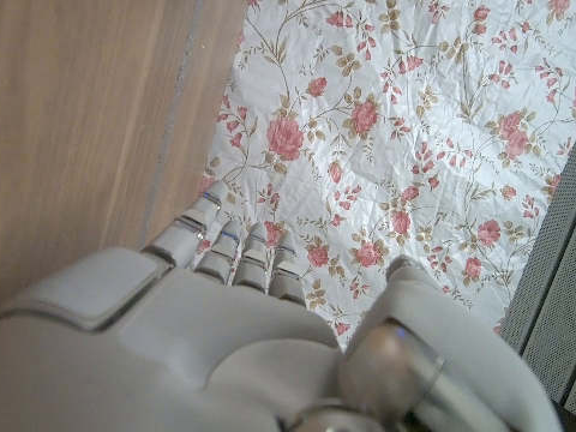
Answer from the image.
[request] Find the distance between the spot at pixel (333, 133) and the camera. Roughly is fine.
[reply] Approx. 0.59 meters.
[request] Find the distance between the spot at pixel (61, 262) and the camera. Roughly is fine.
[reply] Approx. 0.16 meters.
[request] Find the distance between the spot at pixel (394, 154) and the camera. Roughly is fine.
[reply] Approx. 0.61 meters.
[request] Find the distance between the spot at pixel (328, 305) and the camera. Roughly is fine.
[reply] Approx. 0.63 meters.
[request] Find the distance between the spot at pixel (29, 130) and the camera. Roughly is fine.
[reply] Approx. 0.12 meters.
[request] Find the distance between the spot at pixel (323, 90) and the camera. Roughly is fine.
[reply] Approx. 0.57 meters.
